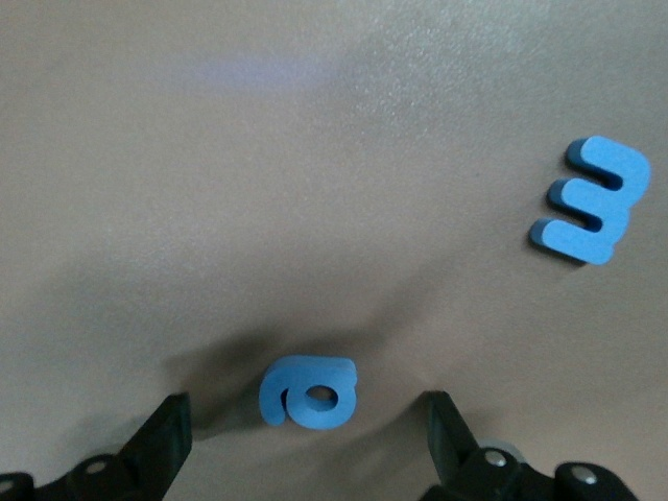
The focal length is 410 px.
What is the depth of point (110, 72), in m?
0.126
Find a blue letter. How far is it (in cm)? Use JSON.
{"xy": [293, 375], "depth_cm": 13.3}
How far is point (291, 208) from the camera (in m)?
0.133
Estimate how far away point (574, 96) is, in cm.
12.6
